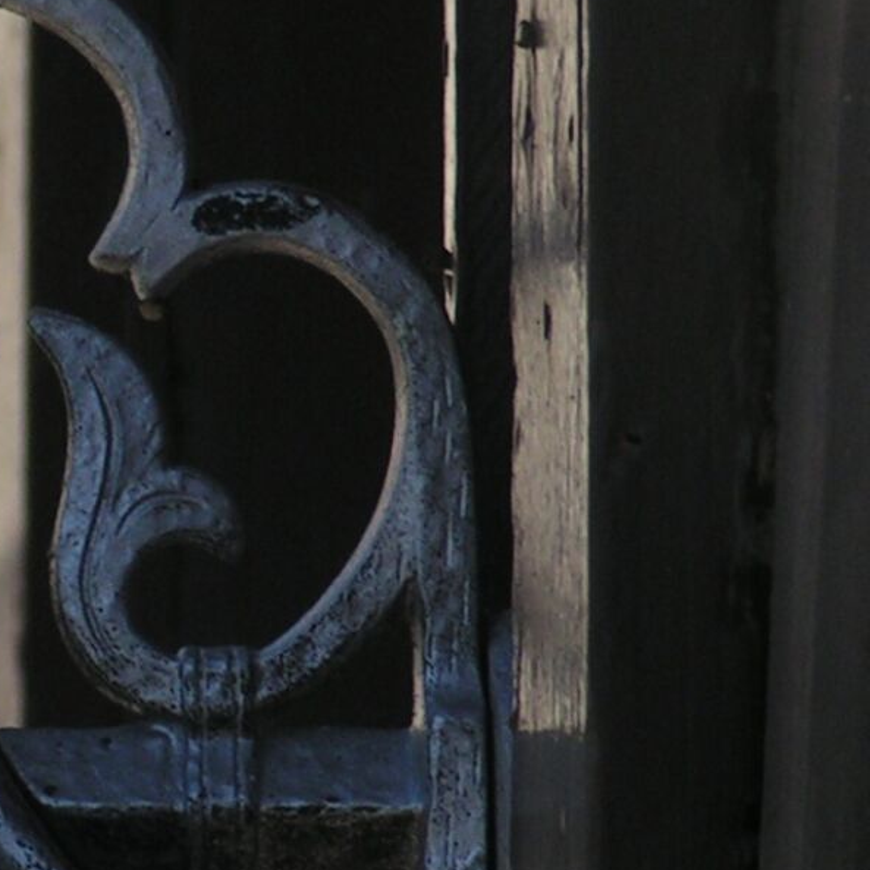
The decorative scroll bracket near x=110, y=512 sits 93 cm from the camera.
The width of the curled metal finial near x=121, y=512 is 3 cm.
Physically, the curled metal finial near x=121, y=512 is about 6 cm in length.
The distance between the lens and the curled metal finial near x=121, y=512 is 93 cm.
